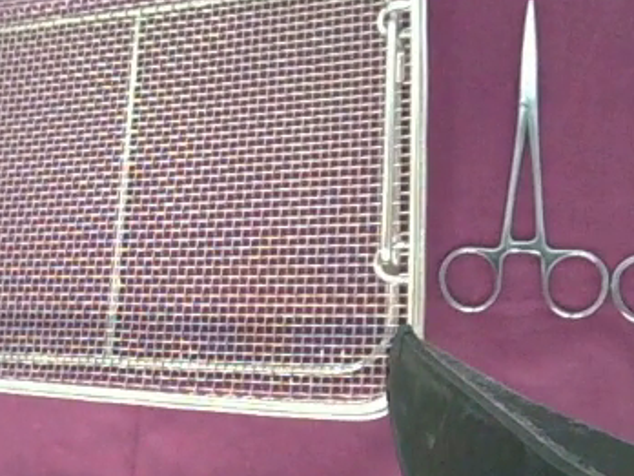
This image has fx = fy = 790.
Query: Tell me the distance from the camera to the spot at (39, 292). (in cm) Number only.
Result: 43.7
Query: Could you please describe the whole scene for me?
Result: A wire mesh basket or tray with a metal handle lies on a purple-maroon cloth, filling much of the left side. To its right is a slim, scissor-like steel instrument with two ring handles, and part of another ring shows at the right edge. A dark piece, likely part of the gripper, reaches in from the bottom right.
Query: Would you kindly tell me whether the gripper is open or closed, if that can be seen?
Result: Can't tell from this view
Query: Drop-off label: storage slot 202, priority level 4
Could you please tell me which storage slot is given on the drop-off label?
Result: The drop-off label gives storage slot 202.
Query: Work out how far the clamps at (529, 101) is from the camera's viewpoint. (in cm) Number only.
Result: 40.7
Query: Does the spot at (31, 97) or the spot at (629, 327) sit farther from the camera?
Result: spot at (31, 97)
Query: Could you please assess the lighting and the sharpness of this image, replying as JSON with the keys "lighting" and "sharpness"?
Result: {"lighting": "bright", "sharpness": "slightly soft and grainy"}
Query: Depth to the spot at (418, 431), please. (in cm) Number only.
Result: 13.4
